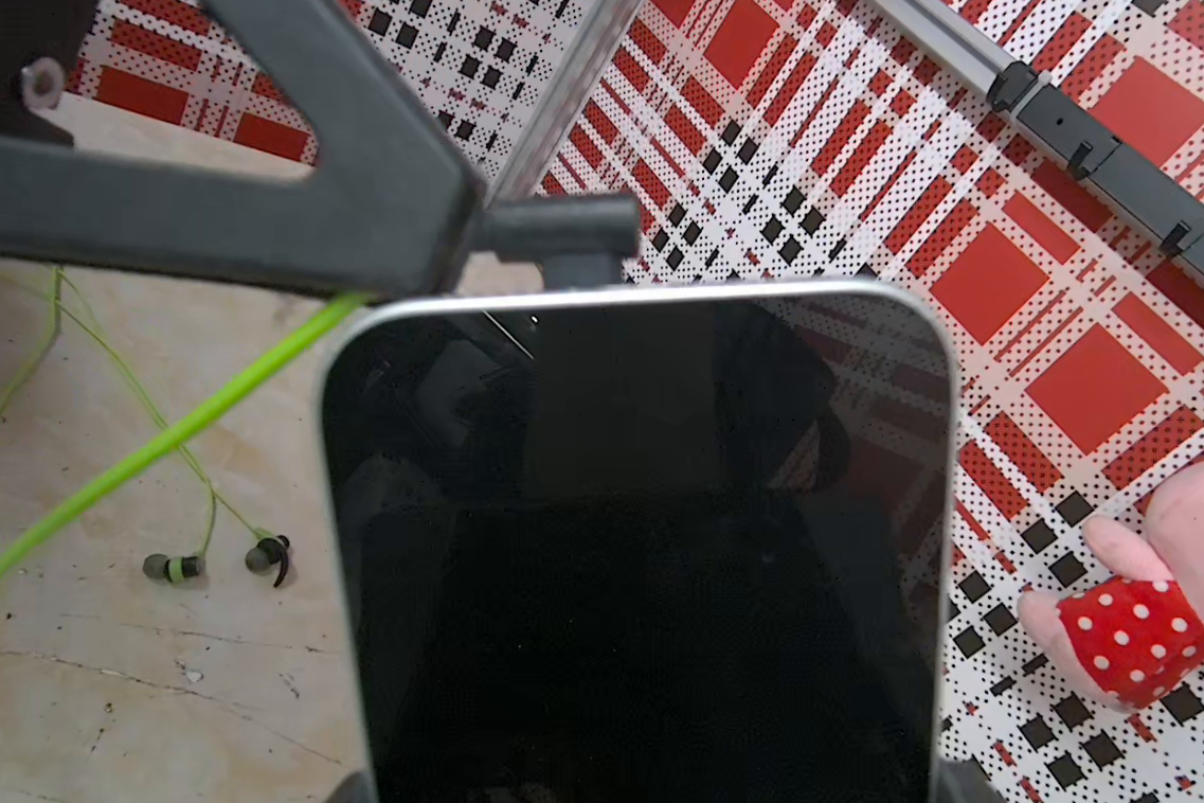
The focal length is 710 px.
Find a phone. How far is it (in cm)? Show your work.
Position in the image: (641, 481)
Endpoints: (357, 678), (937, 678)
Apparent size = 937 - 357 = 580 px
Real size ≈ 6.8 cm
Depth = focal length * real size / apparent size = 710 * 6.8 / 580 = 8.3 cm
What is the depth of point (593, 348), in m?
0.077
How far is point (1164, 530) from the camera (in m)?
0.436
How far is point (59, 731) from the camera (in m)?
0.306
